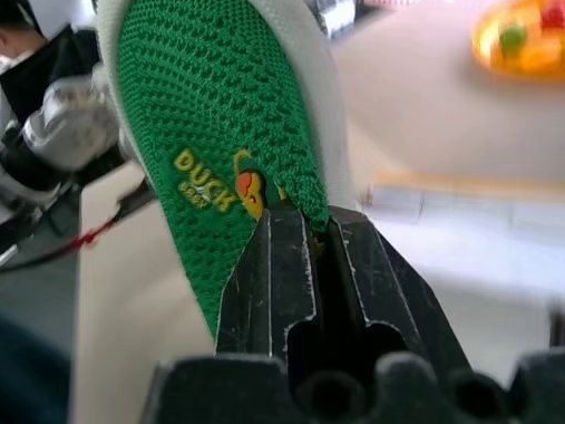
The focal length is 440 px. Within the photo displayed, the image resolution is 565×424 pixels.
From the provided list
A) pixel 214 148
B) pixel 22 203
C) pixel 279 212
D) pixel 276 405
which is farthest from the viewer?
pixel 22 203

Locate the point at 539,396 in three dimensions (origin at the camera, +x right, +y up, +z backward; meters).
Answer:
(0.031, -0.022, -0.053)

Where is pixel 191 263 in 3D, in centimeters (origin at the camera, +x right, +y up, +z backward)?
(-3.2, -1.8, -15.2)

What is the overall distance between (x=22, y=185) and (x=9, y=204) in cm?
2.0

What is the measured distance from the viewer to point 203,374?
6.1 cm

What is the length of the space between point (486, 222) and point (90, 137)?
329mm

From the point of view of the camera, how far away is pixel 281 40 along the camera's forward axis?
0.344ft

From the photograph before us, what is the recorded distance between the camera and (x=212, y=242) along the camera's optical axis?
0.143 meters

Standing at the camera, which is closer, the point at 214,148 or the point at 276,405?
the point at 276,405

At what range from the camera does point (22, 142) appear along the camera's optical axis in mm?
356

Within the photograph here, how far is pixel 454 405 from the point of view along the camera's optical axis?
0.057m

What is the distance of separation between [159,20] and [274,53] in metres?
0.040

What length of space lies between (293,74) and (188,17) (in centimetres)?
3.4

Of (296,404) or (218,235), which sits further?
(218,235)

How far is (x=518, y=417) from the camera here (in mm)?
51

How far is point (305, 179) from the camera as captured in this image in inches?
3.76

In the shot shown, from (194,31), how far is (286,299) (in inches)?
3.23

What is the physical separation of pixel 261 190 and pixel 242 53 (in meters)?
0.034

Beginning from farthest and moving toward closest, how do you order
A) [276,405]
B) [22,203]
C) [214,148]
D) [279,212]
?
[22,203] > [214,148] > [279,212] > [276,405]

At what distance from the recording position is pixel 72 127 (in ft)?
1.161

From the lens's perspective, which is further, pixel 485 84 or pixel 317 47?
pixel 485 84

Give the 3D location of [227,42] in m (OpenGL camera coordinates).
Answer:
(-0.014, 0.043, -0.109)

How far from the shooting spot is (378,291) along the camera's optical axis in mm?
66
